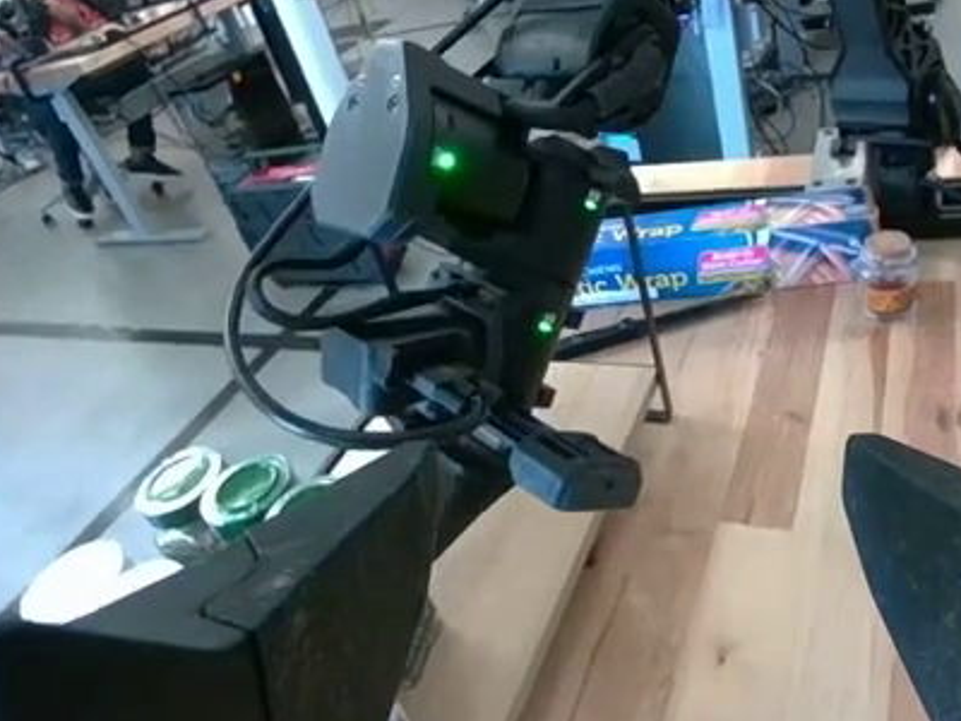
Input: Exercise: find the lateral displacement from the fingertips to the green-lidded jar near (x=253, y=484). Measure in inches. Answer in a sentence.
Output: The lateral move that lines the hand up with the green-lidded jar near (x=253, y=484) is 6.2 inches left.
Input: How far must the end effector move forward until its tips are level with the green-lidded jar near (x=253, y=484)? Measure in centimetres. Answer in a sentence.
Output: Only counting the approach direction, the green-lidded jar near (x=253, y=484) is forward of the fingertip plane by 22.1 centimetres.
